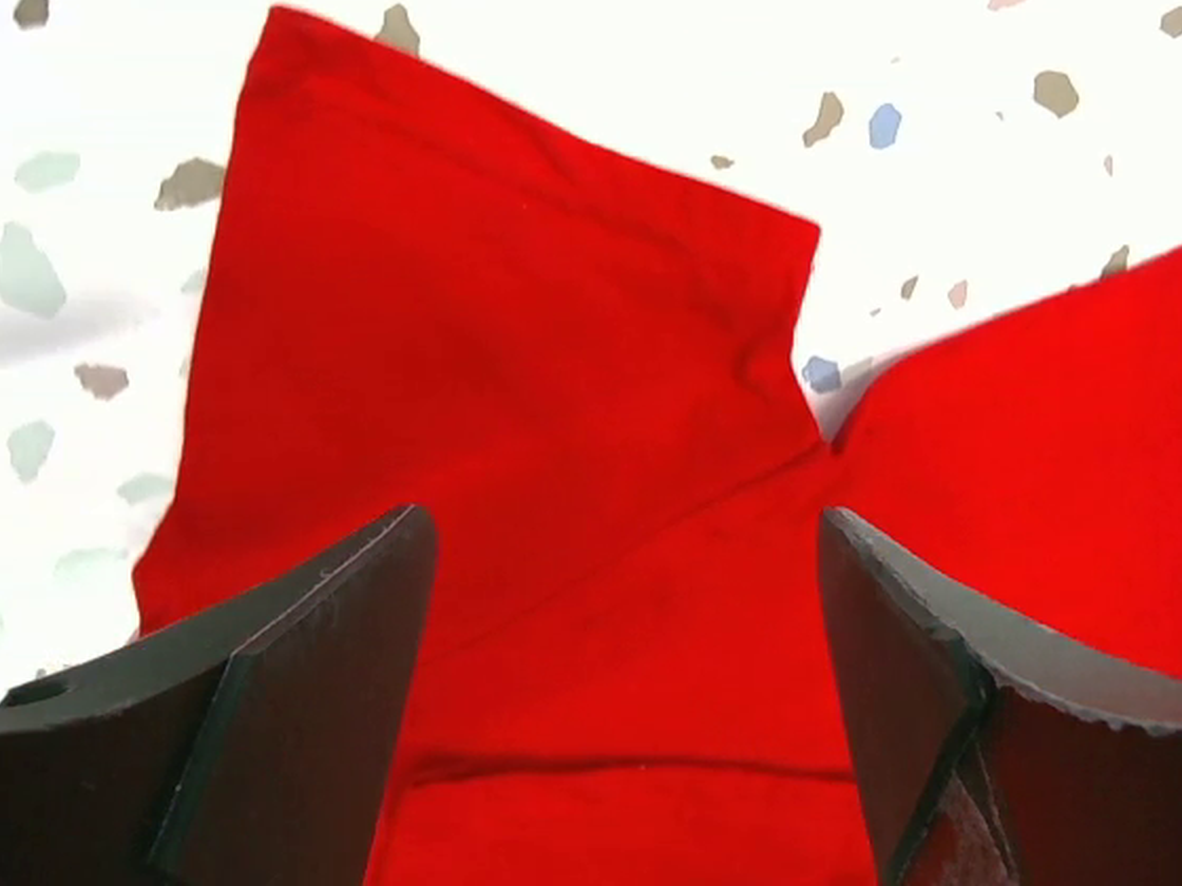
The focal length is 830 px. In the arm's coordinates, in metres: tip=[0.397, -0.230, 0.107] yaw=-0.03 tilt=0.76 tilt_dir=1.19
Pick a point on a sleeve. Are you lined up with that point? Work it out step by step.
Sleeve: pixel (486, 275)
Where the gripper would land if lowered straight down: (531, 428)
Gap right in the picture ≈ -0.011 m
Gap up in the picture ≈ 0.044 m
Picture right, in the arm's axes = (cos(yaw), sin(yaw)) = (cos(-0.03), sin(-0.03)) = (1.000, -0.030)
Picture up, in the arm's axes = (-sin(yaw), cos(yaw)) = (0.030, 1.000)
Move = gap right × picture right + gap up × picture up = -0.011 × (1.000, -0.030) + 0.044 × (0.030, 1.000) = (-0.010, 0.044) m
Goal = tip + move = (0.397, -0.230) + (-0.010, 0.044) = (0.387, -0.186) m
Length of the move = √((-0.010)² + 0.044²) = 0.045 m
Lined up (within 0.02 m)? 0.045 ≥ 0.02, so no
